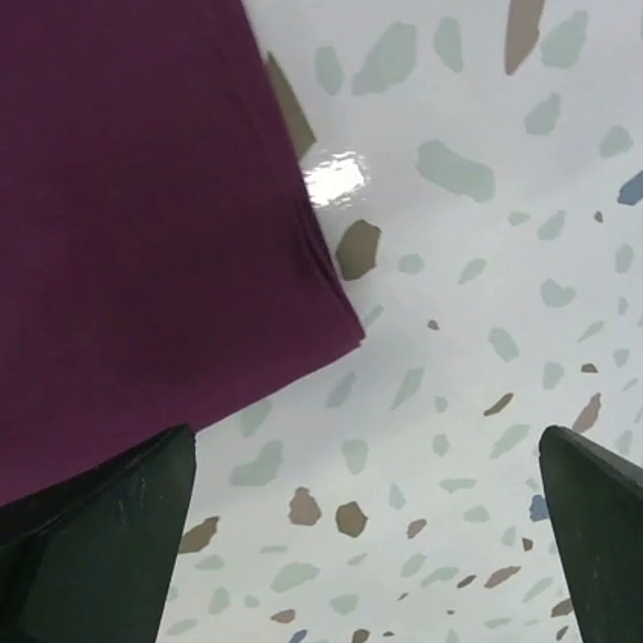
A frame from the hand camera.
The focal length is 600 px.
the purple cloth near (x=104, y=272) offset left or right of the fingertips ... left by 7 cm
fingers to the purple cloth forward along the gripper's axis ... 4 cm
